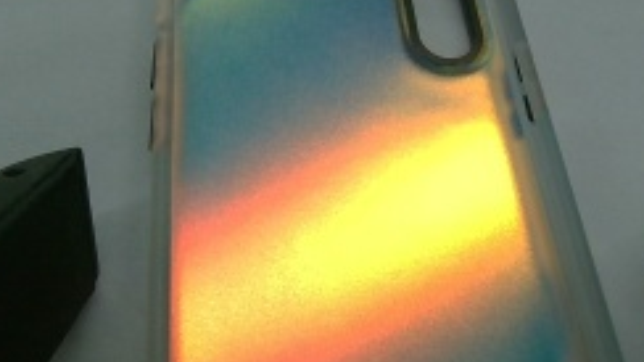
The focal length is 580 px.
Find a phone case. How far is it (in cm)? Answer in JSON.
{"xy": [386, 344], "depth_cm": 9.8}
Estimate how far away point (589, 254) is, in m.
0.109
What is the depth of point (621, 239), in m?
0.111
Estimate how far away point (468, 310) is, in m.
0.102
